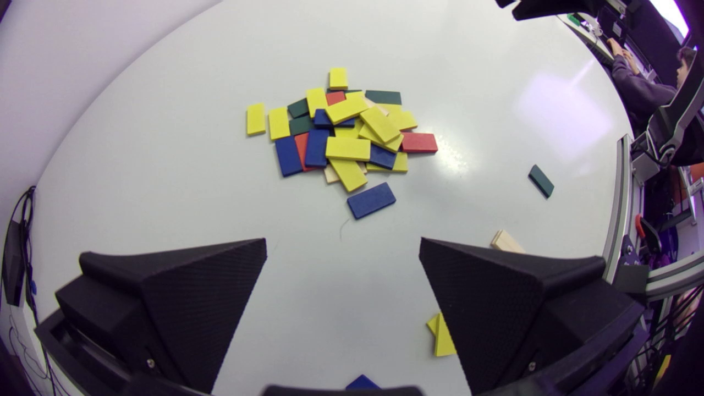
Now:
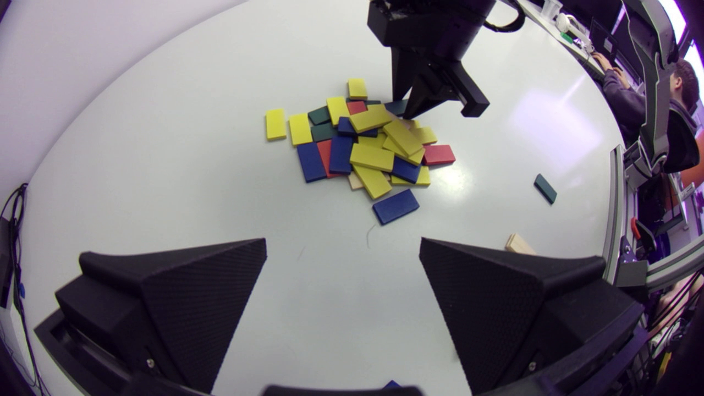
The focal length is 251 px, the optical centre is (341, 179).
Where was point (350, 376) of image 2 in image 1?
[321, 367]
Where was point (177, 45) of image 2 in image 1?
[169, 43]
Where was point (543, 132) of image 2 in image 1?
[543, 119]
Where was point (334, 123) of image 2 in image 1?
[312, 116]
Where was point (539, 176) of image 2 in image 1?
[534, 167]
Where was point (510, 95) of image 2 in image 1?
[510, 80]
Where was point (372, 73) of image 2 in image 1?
[357, 61]
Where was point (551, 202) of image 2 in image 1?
[547, 196]
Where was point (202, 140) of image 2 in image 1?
[189, 138]
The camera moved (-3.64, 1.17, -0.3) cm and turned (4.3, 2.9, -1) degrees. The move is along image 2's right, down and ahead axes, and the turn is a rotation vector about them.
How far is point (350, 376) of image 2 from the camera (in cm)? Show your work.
In image 1: (321, 367)
Lens distortion: too large to triangulate
Estimated depth ≈ 16.3 cm
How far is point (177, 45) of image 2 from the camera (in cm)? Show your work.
In image 1: (169, 43)
Lens distortion: too large to triangulate
Estimated depth ≈ 36.9 cm
